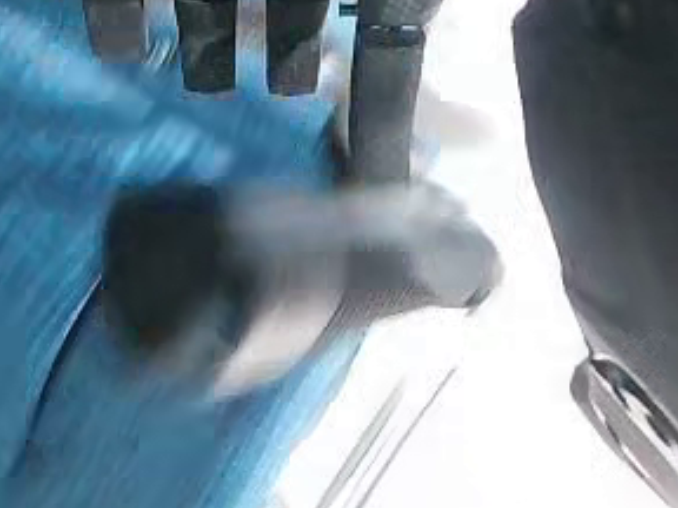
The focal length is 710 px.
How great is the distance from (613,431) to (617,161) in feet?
0.146

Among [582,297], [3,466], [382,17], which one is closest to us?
[582,297]

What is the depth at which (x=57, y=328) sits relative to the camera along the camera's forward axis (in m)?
0.287

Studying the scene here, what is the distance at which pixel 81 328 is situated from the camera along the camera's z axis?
0.923 ft

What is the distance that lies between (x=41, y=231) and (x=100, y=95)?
0.065 m

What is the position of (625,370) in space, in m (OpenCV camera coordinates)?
(0.032, 0.013, 0.088)

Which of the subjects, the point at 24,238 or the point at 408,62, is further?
the point at 24,238

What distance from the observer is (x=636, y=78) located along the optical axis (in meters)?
0.063

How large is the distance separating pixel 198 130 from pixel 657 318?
8.89 inches

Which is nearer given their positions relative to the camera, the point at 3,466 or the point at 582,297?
the point at 582,297

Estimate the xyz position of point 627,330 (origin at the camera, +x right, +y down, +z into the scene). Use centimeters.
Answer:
(3.0, 0.8, 8.2)

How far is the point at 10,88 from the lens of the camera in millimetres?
315

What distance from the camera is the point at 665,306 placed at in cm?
7.5

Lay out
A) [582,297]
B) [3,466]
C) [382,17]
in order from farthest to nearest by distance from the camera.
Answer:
1. [3,466]
2. [382,17]
3. [582,297]

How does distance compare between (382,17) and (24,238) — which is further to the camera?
(24,238)

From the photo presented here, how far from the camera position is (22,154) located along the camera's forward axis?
0.308 metres

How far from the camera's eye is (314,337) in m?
0.134

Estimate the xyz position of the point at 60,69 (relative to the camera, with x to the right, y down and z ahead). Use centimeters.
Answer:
(-12.8, -8.4, 30.7)

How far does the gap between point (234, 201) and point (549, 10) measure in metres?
0.076

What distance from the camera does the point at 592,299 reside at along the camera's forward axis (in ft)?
0.281

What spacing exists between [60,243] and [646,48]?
0.894 ft

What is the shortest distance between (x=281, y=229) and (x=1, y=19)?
0.885ft

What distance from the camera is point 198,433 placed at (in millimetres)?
255
